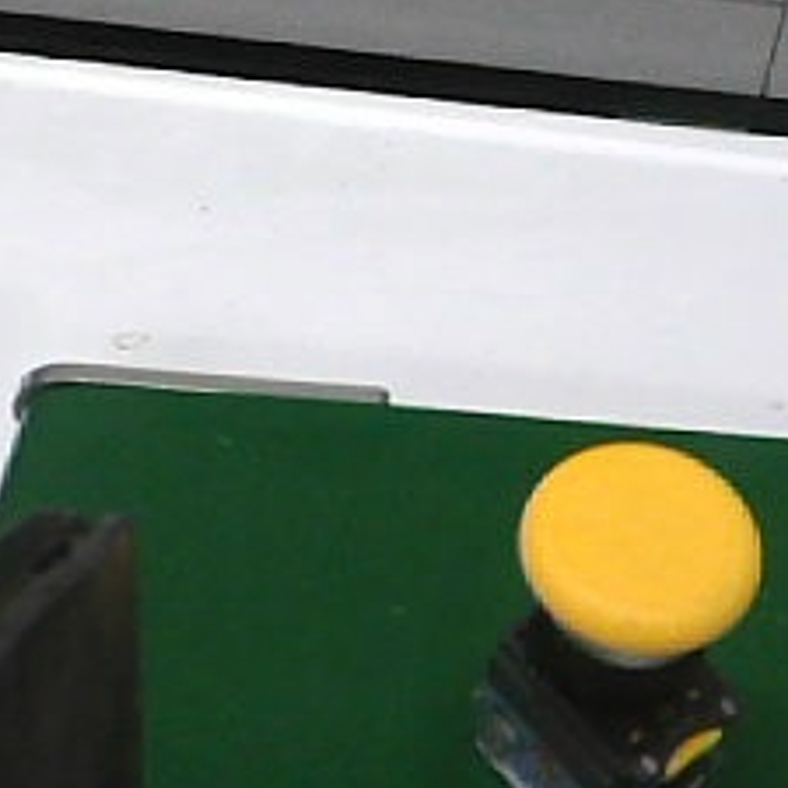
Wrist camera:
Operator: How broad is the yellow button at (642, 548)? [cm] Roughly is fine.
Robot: 4 cm.
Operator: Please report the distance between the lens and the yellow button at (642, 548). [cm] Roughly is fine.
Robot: 27 cm.
